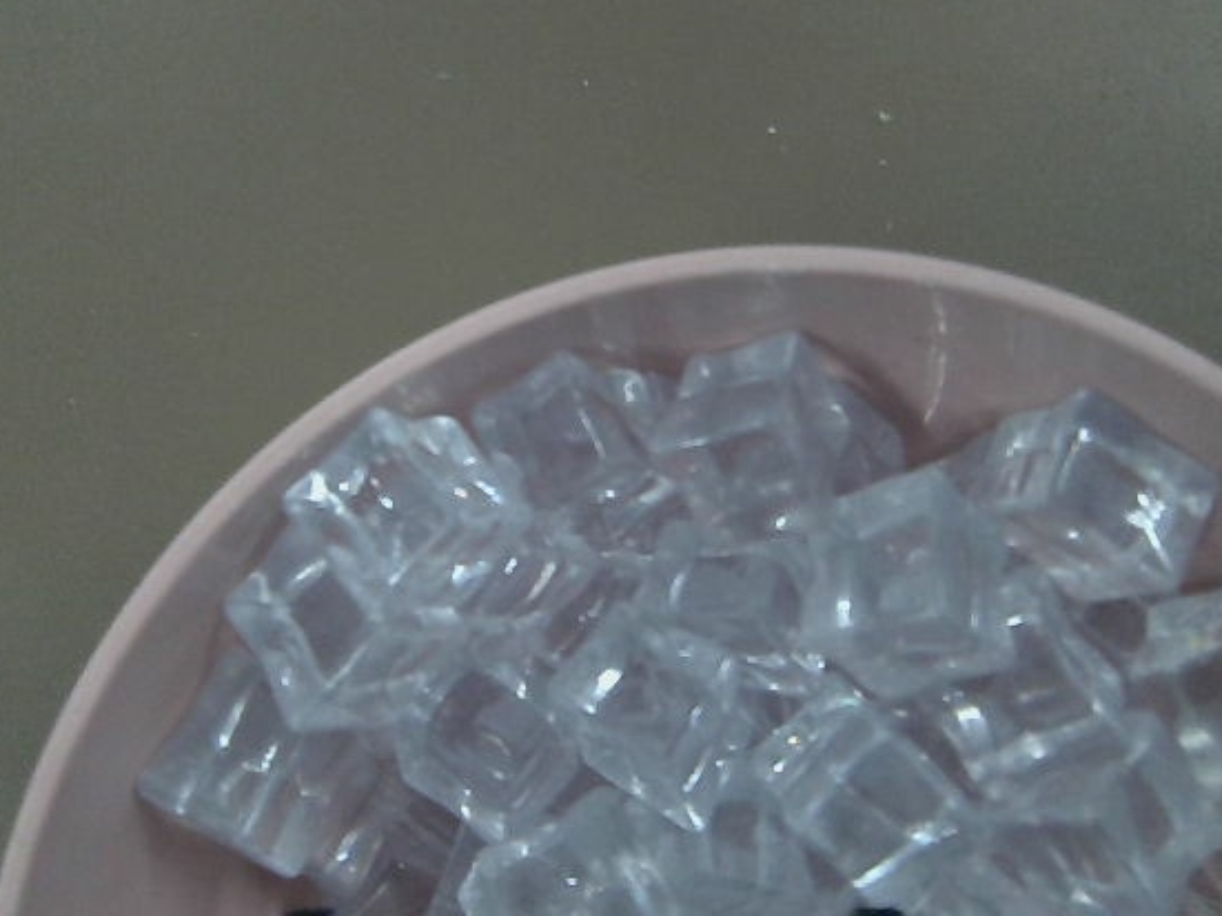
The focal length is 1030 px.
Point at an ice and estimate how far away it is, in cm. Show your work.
Location: (1096, 495)
Edges: (1012, 418), (1182, 573)
Span in the image = sqrt((1182 - 1012)^2 + (573 - 418)^2) = 230 px
True span: about 3.2 cm
Distance = focal length * true span / span in the image = 1030 * 3.2 / 230 = 14.3 cm
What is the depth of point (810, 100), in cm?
23.4
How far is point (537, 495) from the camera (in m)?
0.152
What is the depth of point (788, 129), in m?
0.234
